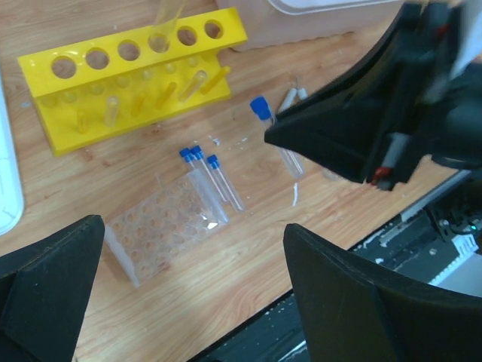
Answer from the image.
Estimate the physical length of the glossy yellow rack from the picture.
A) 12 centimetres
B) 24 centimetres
B) 24 centimetres
